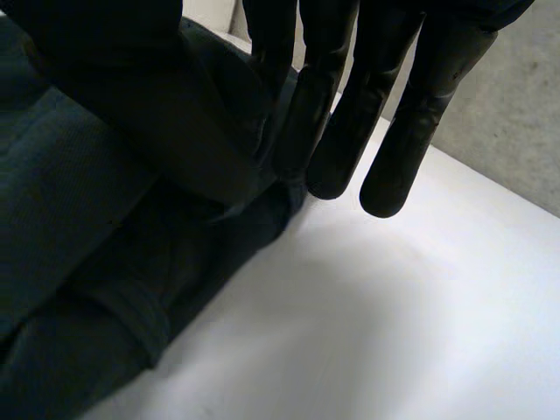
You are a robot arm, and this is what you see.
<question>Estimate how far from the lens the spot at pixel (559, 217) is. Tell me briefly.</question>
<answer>17.7 in.</answer>
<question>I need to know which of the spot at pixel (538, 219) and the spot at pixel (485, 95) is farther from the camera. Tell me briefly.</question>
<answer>the spot at pixel (485, 95)</answer>
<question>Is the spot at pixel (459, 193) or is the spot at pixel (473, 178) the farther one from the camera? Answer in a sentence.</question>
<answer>My answer is the spot at pixel (473, 178).</answer>
